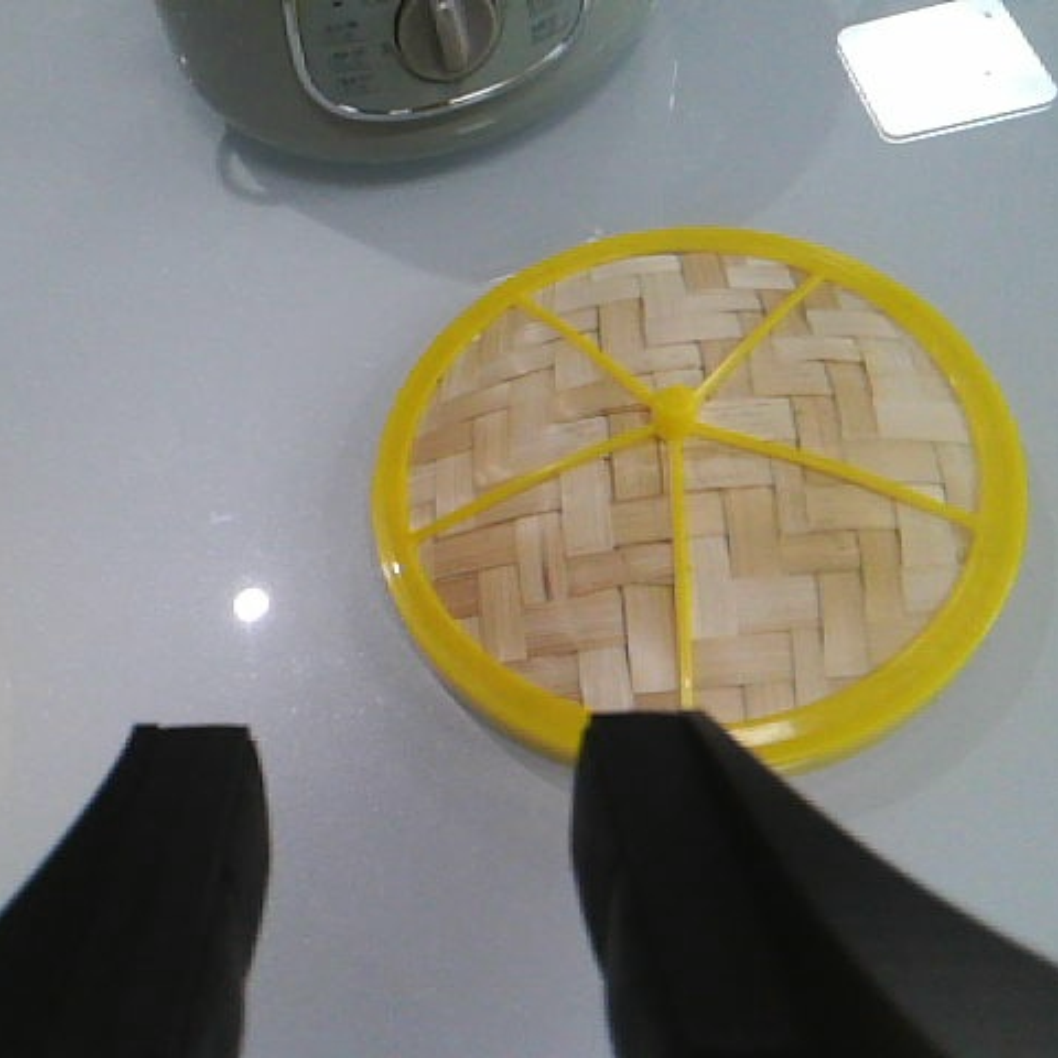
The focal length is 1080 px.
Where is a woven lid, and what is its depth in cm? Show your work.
Location: (699, 497)
Endpoints: (373, 482), (1027, 514)
Apparent size = √((1027 - 373)² + (514 - 482)²) = 655 px
True size ≈ 21.7 cm
Depth = focal length · true size / apparent size = 1080 · 21.7 / 655 = 35.8 cm
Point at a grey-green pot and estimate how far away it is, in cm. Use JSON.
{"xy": [402, 56], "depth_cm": 43.6}
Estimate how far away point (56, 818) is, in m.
0.383
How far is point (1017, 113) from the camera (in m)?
0.462
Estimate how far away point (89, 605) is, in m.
0.428
